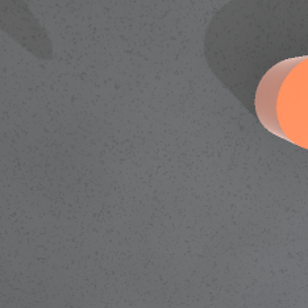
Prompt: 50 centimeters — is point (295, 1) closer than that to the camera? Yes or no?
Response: yes

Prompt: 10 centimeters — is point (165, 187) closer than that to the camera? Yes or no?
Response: no

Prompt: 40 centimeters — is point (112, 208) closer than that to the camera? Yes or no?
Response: yes

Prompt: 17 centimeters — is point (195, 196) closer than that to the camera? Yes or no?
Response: no

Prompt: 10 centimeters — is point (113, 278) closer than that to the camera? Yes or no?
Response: no

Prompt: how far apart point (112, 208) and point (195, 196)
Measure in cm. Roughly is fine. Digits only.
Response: 5

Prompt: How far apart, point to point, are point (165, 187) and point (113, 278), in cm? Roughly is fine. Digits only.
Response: 7

